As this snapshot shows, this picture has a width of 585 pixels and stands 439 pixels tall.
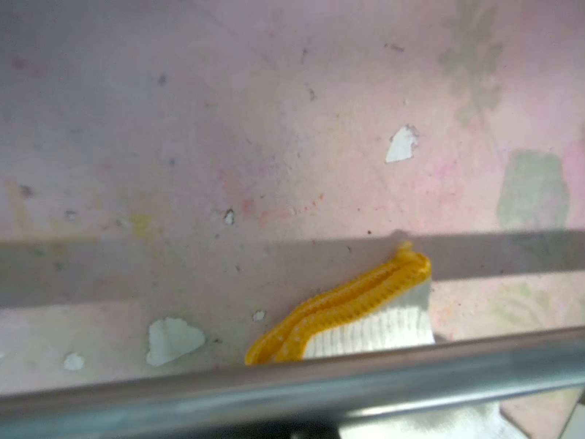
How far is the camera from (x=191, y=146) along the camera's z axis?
0.07m

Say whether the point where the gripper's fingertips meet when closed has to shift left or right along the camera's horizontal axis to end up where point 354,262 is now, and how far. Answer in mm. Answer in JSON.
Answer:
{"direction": "right", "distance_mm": 22}

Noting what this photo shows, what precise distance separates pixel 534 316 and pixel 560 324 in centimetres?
2.0

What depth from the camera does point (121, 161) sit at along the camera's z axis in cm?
7.1

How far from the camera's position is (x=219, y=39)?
2.67 inches

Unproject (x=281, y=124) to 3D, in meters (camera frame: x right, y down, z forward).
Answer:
(-0.003, -0.026, 0.075)

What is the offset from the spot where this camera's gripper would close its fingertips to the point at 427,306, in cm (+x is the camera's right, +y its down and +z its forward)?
(5.4, -2.3, 0.6)

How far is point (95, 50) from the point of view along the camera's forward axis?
6.5cm

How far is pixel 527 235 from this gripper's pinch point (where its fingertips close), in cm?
10.9

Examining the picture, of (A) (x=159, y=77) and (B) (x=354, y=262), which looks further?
(B) (x=354, y=262)

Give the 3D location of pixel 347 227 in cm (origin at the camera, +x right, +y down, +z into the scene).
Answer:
(1.9, 0.3, 8.6)

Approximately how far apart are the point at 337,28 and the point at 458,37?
38 mm

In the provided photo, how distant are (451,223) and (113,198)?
0.375 feet

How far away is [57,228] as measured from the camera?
7.2 centimetres

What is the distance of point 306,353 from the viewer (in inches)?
3.47

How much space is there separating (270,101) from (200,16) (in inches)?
0.98

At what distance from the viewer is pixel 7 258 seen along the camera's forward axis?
7.2 centimetres

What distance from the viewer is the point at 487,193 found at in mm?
91

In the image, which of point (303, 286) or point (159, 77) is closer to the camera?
point (159, 77)

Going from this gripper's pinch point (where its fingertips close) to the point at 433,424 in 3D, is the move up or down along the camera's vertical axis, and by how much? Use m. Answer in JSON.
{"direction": "down", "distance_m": 0.033}

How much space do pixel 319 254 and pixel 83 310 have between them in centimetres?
7.9

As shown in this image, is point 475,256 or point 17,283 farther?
point 475,256

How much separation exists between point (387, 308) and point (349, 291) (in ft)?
0.06

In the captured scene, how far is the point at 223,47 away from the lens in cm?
6.8

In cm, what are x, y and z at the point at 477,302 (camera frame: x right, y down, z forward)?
(8.2, 3.5, 10.6)
